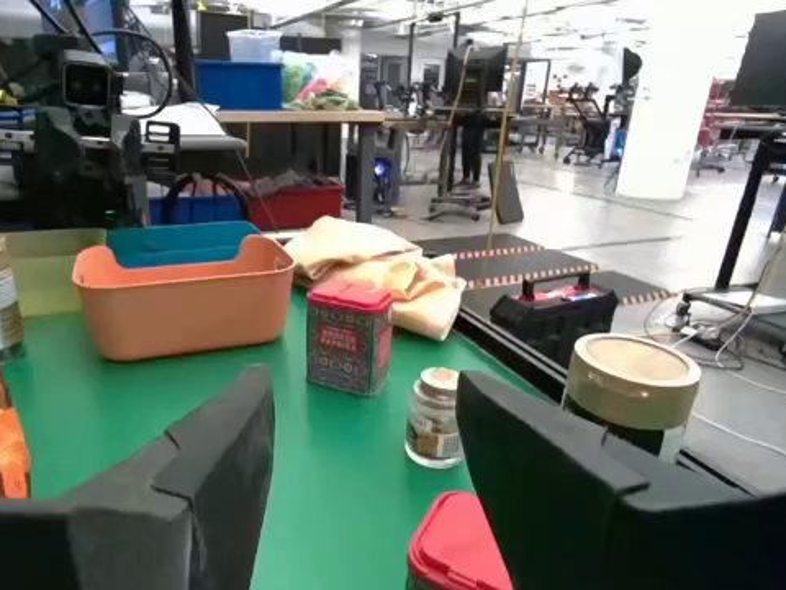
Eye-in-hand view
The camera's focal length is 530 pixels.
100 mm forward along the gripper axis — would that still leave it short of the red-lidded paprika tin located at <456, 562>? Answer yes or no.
No.
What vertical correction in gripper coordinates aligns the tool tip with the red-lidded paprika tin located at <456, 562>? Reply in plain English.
The TCP, moving up or down in the tool frame to center on the red-lidded paprika tin located at <456, 562>, needs to go 123 mm down.
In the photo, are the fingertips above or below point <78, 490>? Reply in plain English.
The fingertips appear above point <78, 490> in the photo.
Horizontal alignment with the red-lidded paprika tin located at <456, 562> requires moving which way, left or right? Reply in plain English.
From the hand's current position, the red-lidded paprika tin located at <456, 562> is to the right.
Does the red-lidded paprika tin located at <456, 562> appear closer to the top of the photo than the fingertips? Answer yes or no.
No.
